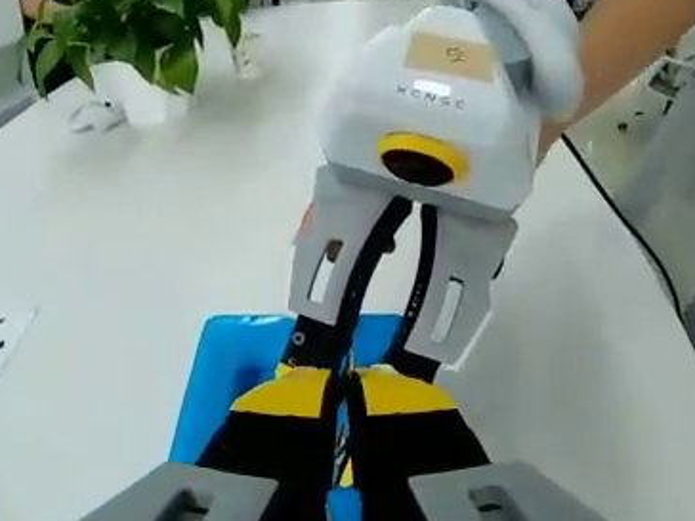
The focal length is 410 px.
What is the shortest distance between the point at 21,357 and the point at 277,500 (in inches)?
13.38

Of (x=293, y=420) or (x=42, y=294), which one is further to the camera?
(x=42, y=294)

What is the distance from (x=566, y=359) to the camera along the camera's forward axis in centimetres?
25.3

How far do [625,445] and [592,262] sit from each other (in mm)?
174

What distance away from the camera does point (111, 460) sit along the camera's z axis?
8.30 inches

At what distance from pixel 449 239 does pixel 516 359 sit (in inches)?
6.04

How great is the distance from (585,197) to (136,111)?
661mm

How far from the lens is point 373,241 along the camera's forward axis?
16.4 centimetres

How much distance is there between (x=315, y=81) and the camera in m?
0.675

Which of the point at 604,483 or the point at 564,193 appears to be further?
the point at 564,193

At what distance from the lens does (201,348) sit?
0.220 metres

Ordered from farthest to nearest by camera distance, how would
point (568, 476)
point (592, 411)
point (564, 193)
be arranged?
1. point (564, 193)
2. point (592, 411)
3. point (568, 476)

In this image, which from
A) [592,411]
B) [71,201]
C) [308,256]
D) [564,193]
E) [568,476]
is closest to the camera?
[308,256]

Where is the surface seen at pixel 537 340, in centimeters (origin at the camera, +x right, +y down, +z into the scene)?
(13.7, 6.3, 26.8)

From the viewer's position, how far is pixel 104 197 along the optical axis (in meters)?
0.434

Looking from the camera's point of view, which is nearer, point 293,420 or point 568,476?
point 293,420

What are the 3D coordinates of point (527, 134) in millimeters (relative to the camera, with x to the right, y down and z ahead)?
(54, -36, 107)

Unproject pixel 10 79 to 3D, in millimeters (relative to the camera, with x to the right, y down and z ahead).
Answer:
(-1888, -898, 1478)

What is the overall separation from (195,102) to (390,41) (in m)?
0.654

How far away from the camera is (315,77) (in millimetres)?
696

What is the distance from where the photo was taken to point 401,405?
0.095 meters

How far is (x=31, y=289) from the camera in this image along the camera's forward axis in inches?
12.58

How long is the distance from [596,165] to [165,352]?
2180 millimetres
